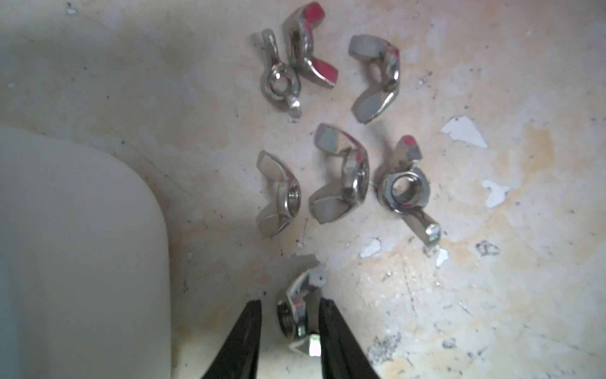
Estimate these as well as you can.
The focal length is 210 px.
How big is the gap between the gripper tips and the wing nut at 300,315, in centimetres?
The straight-line distance between the gripper tips and the wing nut at 300,315 is 0.9 cm.
